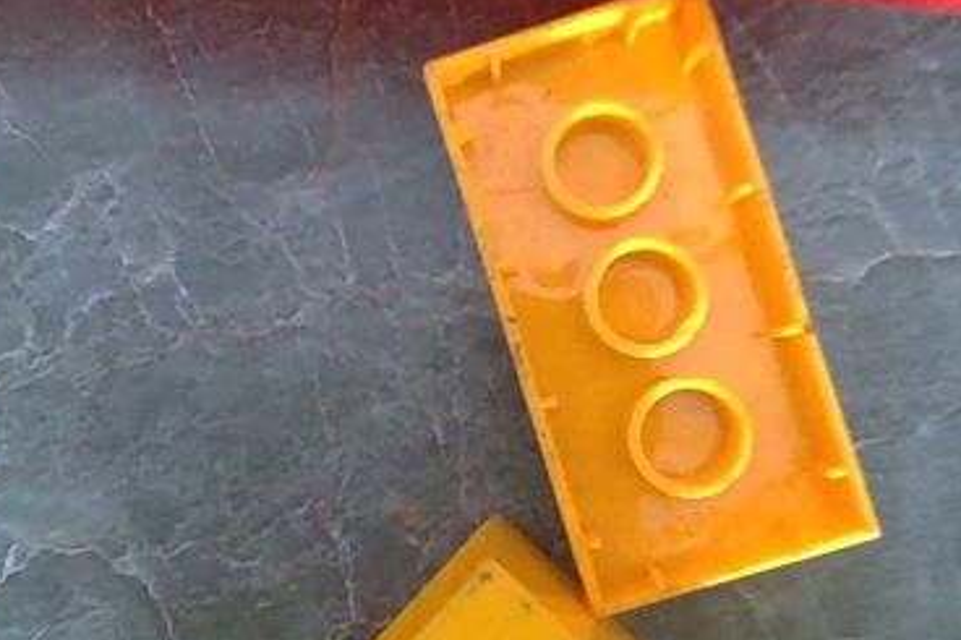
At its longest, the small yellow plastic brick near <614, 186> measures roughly 6.4 cm.
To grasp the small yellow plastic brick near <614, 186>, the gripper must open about 3.1 cm.
